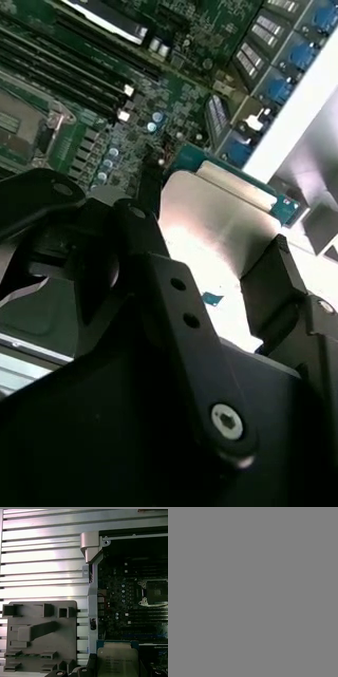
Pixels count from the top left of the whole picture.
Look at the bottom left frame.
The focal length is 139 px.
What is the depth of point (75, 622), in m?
0.399
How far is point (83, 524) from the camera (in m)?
0.434
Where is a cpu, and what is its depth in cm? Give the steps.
Position in the image: (118, 660)
Opposite edges: (97, 659), (138, 659)
Span in the image = 138 - 97 = 41 px
Physical span ~ 4.2 cm
Depth = focal length * physical span / span in the image = 139 * 4.2 / 41 = 14.2 cm
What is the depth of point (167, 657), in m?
0.351
